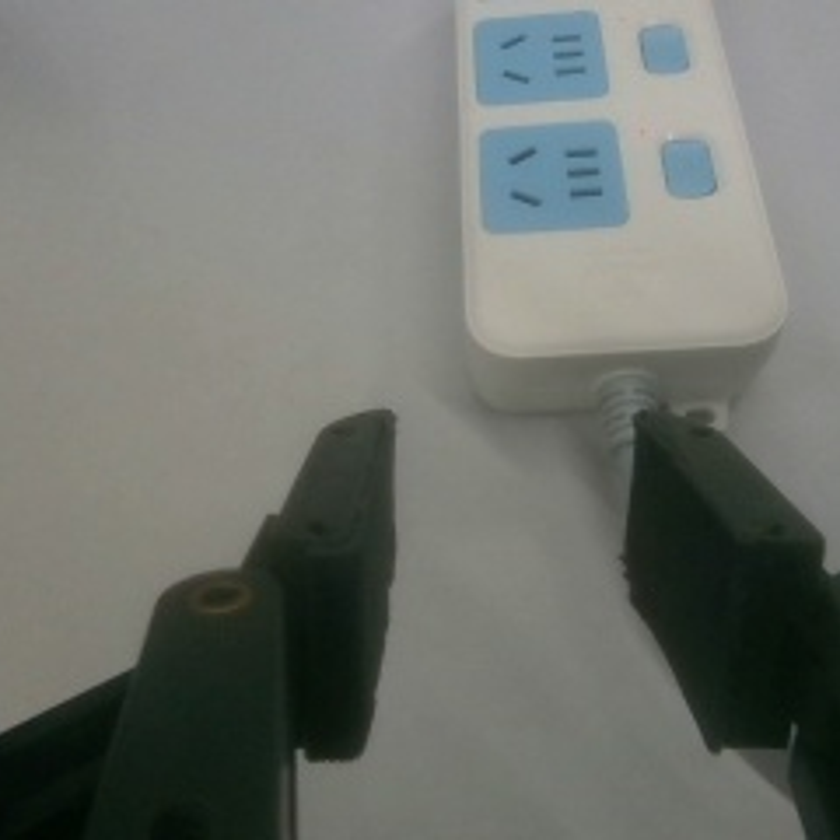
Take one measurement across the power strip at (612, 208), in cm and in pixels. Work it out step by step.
Physical size: about 6.9 cm
Opposite edges: (463, 208), (761, 208)
Size in pixels = 761 - 463 = 298 px
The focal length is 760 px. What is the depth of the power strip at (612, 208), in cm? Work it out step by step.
Distance = focal length * physical size / size in pixels = 760 * 6.9 / 298 = 17.6 cm
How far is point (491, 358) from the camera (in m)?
0.168
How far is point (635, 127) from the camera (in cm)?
18.9
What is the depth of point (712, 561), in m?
0.077
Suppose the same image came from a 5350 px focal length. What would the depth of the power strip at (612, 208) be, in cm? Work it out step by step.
Distance = focal length * physical size / size in pixels = 5350 * 6.9 / 298 = 123.9 cm
